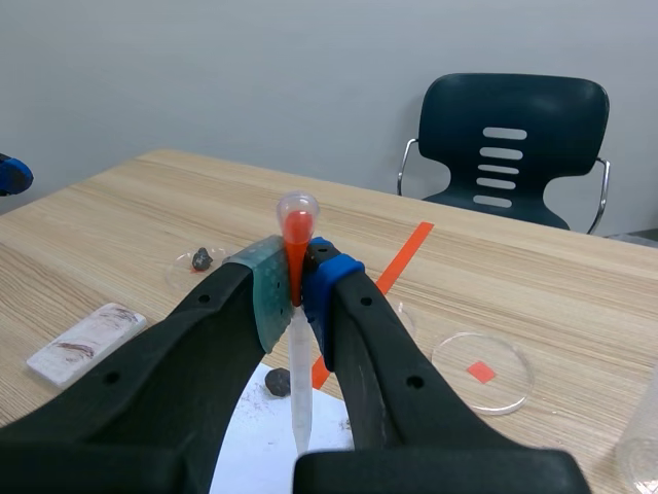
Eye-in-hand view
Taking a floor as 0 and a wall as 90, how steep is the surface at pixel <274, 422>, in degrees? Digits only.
1
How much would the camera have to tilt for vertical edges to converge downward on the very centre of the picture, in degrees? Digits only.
55
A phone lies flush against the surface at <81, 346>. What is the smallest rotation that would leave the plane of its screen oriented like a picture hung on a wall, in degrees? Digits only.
89
